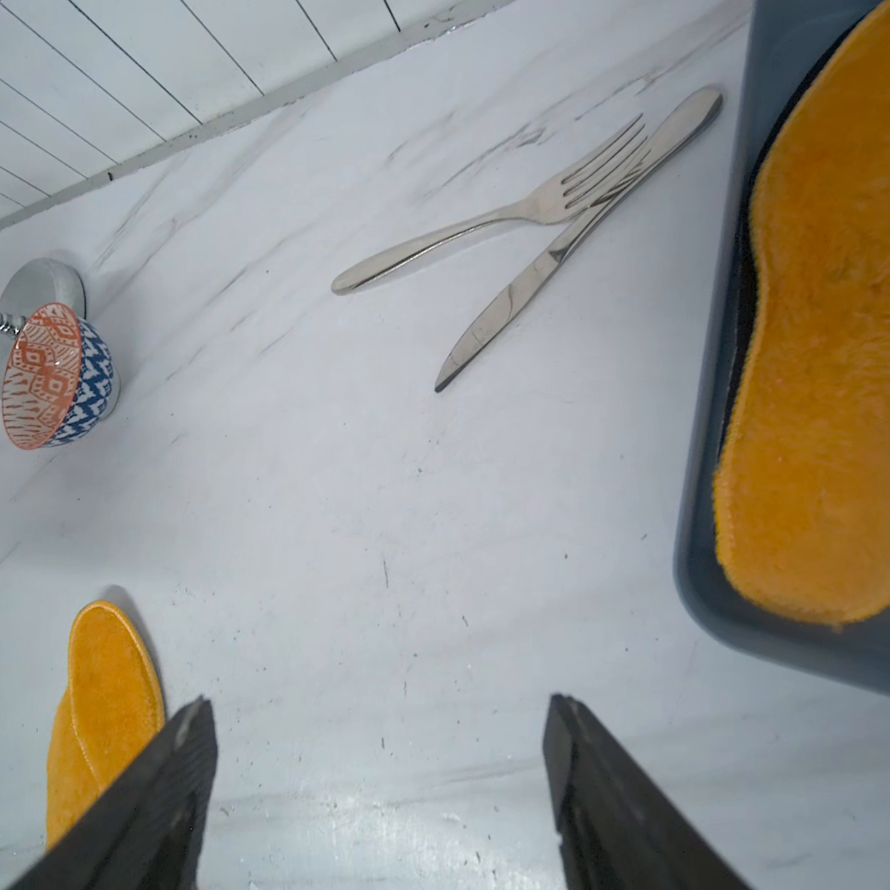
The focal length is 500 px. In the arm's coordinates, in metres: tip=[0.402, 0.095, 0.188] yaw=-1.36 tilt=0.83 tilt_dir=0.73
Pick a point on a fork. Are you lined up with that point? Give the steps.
Fork: at (499, 215)
Where the gripper would land if it went straight down: (551, 635)
Error right in the picture ≈ -0.013 m
Error up in the picture ≈ 0.217 m
Picture right, in the arm's axes = (cos(yaw), sin(yaw)) = (cos(-1.36), sin(-1.36)) = (0.209, -0.978)
Picture up, in the arm's axes = (-sin(yaw), cos(yaw)) = (0.978, 0.209)
Move = error right · picture right + error up · picture up = -0.013 · (0.209, -0.978) + 0.217 · (0.978, 0.209) = (0.210, 0.058) m
New position = tip + move = (0.402, 0.095) + (0.210, 0.058) = (0.612, 0.153) m
Distance to move = √(0.210² + 0.058²) = 0.218 m
Lined up (within 0.02 m)? 0.218 ≥ 0.02, so no
